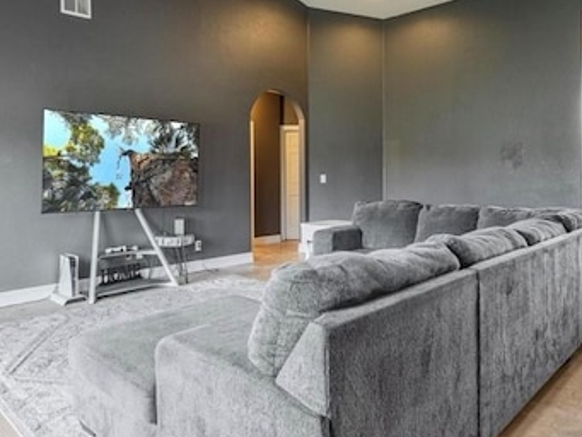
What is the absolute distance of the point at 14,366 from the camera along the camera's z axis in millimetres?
3156

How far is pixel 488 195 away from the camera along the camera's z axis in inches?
249

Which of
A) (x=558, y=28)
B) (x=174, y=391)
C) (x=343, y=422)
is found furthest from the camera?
(x=558, y=28)

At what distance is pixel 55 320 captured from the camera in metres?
4.06

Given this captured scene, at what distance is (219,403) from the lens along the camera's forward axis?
160 cm

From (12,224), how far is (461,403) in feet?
13.3

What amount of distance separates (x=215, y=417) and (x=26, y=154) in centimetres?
379

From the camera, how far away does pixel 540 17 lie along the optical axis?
221 inches

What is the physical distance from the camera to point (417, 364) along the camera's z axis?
1.68 meters

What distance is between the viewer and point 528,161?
589 cm

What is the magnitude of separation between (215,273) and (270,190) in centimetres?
266

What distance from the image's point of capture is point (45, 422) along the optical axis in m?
2.50

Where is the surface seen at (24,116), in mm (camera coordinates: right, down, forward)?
(-2346, -905, 4504)

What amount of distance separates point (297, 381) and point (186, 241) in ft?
13.3

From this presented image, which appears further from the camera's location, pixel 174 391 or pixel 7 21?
pixel 7 21

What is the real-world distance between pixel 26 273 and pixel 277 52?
377 cm

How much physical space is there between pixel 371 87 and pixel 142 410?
6.17 meters

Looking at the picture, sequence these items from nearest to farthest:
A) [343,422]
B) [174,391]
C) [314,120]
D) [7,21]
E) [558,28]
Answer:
[343,422] < [174,391] < [7,21] < [558,28] < [314,120]

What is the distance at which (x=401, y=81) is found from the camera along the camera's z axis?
281 inches

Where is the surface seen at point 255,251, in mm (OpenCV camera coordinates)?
(-495, 431, 7231)

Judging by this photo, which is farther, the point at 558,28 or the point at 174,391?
the point at 558,28

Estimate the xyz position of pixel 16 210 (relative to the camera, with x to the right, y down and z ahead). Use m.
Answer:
(-2.40, -0.08, 4.54)

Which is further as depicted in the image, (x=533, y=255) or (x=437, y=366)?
(x=533, y=255)
